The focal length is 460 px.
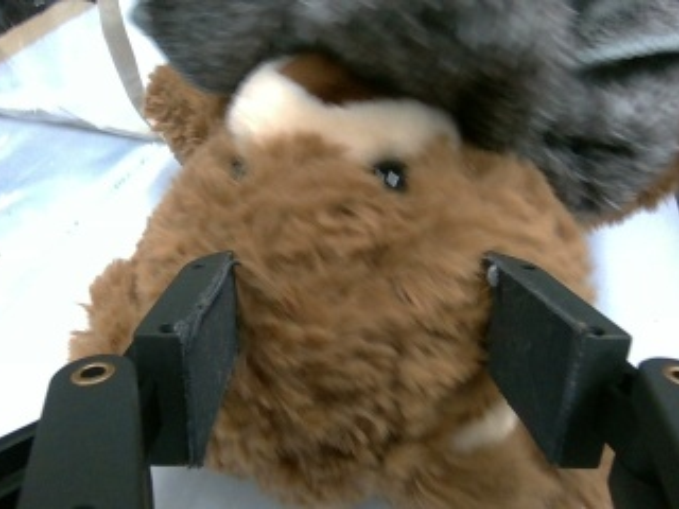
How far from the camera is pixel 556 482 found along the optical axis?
0.10 m

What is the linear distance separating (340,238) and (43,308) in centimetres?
18.3

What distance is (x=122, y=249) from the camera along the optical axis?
232 mm

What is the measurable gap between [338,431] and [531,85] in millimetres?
94

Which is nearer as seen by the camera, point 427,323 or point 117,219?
point 427,323

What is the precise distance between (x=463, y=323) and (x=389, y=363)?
0.02 m

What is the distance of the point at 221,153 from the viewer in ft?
0.34

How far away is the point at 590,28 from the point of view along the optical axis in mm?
120

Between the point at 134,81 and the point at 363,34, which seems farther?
the point at 134,81

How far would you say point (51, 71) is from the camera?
0.35m

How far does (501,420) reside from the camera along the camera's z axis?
93 millimetres

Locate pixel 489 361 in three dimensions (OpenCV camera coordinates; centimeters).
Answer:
(2.9, 2.1, 9.2)

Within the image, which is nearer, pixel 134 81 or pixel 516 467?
pixel 516 467

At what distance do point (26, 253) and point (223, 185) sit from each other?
191 mm

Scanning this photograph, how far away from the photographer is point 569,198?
13.6 centimetres

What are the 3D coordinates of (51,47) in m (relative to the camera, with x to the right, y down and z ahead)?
(-0.244, -0.176, 0.376)

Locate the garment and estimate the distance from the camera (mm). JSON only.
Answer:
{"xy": [506, 64], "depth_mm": 113}

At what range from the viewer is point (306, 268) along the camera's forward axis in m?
0.09
